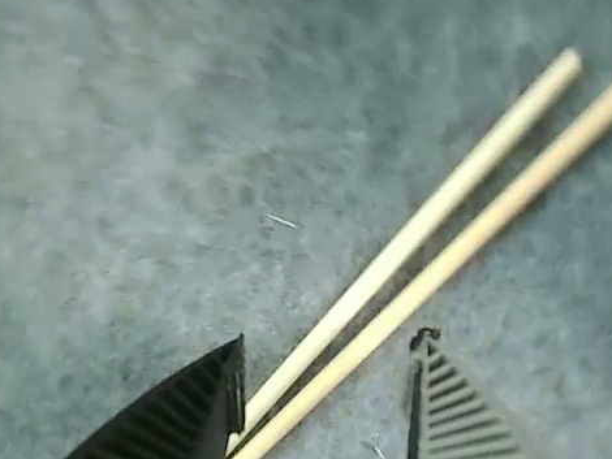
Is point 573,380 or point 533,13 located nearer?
point 533,13

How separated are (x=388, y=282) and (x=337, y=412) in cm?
4.0

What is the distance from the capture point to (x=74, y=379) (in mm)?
165

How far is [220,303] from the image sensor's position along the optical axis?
153 millimetres

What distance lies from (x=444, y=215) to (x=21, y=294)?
0.115 metres

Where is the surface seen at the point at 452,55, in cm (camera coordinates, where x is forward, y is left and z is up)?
(13.4, -3.2, 3.8)

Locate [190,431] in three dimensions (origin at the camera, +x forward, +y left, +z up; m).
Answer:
(0.098, 0.020, -0.034)

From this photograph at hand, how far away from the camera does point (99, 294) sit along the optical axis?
0.515ft

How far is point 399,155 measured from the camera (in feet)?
0.462

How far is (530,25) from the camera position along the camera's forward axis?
0.131 m

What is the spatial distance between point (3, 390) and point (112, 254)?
5.9 centimetres

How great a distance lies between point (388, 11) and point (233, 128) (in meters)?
0.043

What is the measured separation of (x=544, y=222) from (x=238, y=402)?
0.270 feet

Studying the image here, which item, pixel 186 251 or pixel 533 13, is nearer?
pixel 533 13

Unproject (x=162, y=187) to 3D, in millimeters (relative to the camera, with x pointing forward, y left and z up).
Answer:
(148, 36, 11)

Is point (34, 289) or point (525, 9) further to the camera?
point (34, 289)

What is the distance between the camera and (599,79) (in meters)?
0.133

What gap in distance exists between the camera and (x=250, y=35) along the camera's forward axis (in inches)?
5.38

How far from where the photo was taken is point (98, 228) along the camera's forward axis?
0.152 meters

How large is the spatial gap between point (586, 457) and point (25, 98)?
0.171 metres

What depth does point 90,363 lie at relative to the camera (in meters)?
0.163
